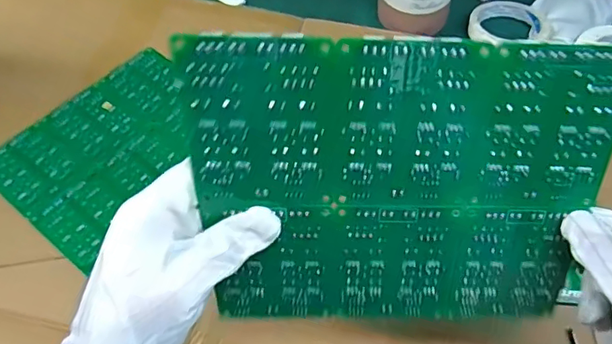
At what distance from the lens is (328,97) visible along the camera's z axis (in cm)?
23.6

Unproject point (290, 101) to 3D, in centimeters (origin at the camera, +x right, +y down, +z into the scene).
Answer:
(-0.6, -3.2, 23.7)

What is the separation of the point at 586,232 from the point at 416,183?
0.314 feet

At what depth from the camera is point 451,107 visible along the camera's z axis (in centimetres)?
23.3

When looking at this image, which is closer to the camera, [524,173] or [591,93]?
[591,93]

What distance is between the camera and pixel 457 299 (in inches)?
11.80

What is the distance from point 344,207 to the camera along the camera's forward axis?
0.879 feet

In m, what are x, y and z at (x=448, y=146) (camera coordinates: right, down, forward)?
(0.071, -0.013, 0.244)

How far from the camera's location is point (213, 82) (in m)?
0.23

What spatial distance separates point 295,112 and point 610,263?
0.17m

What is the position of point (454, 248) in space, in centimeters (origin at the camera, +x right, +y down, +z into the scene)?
(8.5, 4.4, 27.8)

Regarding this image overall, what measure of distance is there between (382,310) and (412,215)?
0.245 feet

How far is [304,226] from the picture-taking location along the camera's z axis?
27.5 centimetres

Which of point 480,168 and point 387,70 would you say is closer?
point 387,70

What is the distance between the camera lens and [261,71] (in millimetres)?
230

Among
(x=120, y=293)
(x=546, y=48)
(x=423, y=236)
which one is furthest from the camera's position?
(x=423, y=236)

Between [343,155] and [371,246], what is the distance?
2.39 inches

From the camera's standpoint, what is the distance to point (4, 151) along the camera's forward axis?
1.722ft

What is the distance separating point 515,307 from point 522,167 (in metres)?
0.10

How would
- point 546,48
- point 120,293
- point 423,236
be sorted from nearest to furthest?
point 546,48 < point 120,293 < point 423,236

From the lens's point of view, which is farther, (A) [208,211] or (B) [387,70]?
(A) [208,211]

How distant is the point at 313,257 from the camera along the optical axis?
0.29 metres

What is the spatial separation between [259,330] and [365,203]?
0.22 meters
